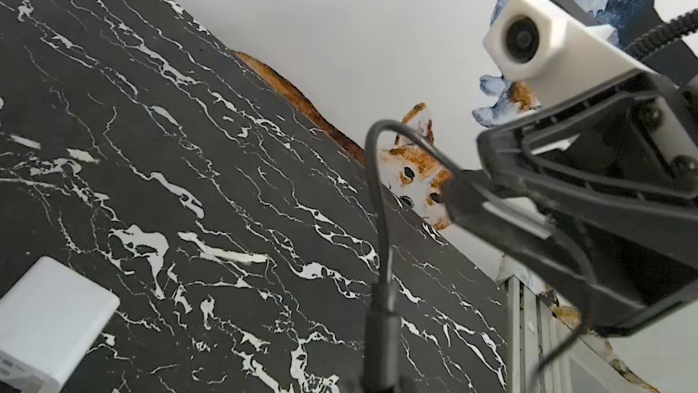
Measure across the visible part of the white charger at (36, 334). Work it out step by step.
Actual span ≈ 5.0 cm
Edge pixels: (0, 299), (73, 369)
Apparent span = √((73 - 0)² + (369 - 299)²) = 101 px
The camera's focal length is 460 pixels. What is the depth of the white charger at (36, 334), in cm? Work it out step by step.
Distance from the camera = focal length × actual span / apparent span = 460 × 5.0 / 101 = 22.8 cm
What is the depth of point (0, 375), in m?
0.234
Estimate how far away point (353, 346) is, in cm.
38.6
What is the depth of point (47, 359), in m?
0.232
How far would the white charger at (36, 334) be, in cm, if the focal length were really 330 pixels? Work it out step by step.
Distance from the camera = focal length × actual span / apparent span = 330 × 5.0 / 101 = 16.3 cm
